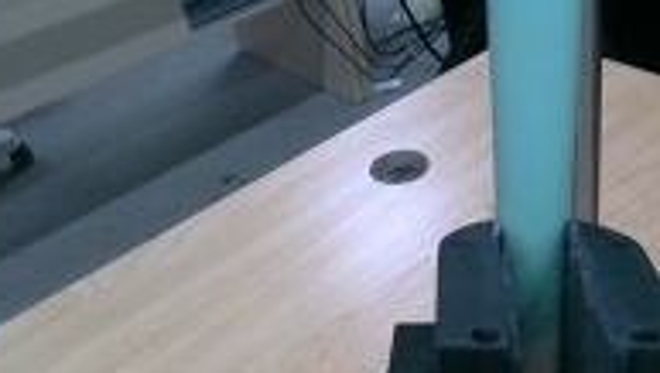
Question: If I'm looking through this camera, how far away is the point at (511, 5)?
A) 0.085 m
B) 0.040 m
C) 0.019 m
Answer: A

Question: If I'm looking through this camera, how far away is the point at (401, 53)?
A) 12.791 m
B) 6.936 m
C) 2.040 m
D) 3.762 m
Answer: C

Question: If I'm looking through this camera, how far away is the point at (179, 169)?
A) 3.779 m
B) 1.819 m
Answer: B

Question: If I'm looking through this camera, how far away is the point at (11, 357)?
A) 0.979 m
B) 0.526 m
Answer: B

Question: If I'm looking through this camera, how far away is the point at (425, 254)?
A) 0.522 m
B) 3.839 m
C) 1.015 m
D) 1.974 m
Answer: A

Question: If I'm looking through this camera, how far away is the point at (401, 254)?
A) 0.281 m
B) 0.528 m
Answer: B

